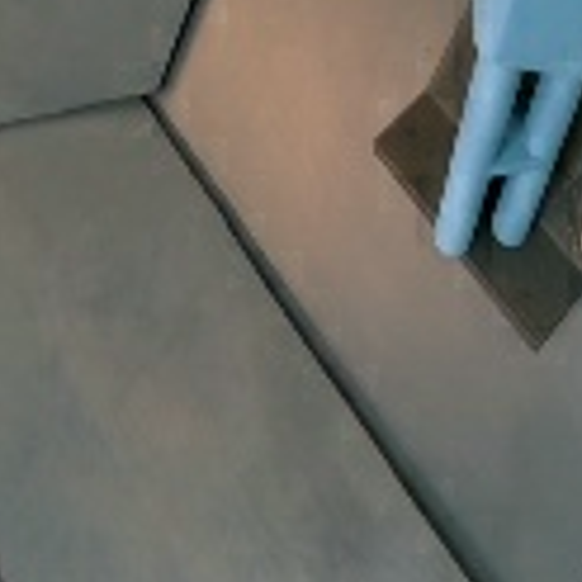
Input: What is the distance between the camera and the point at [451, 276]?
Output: roughly 41.7 centimeters
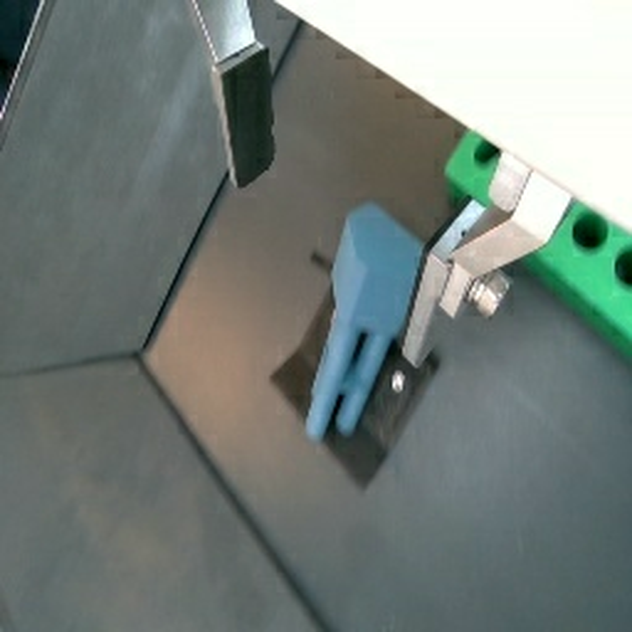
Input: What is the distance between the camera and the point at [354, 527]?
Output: roughly 37.6 centimeters
